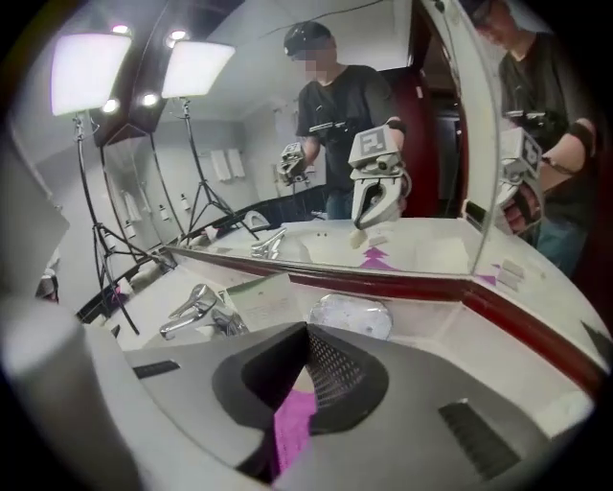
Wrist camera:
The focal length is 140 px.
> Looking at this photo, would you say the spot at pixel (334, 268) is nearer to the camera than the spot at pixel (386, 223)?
Yes.
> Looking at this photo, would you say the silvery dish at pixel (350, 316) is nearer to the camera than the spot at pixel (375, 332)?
No.
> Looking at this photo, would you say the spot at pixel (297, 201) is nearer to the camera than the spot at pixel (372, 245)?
No.
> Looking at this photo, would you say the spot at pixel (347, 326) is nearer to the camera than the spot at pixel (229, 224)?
Yes.
